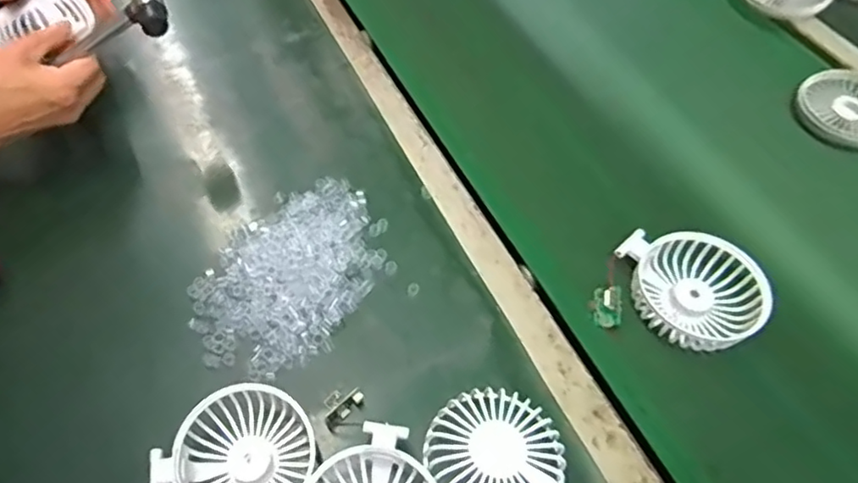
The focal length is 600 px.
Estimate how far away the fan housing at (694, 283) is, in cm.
45.2
